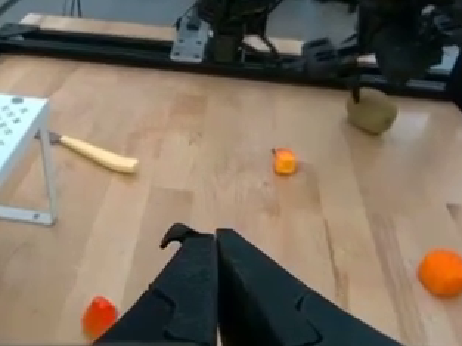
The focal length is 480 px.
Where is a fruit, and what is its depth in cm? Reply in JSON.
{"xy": [369, 113], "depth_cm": 63.2}
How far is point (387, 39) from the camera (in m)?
0.521
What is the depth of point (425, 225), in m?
0.505
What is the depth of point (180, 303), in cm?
7.0
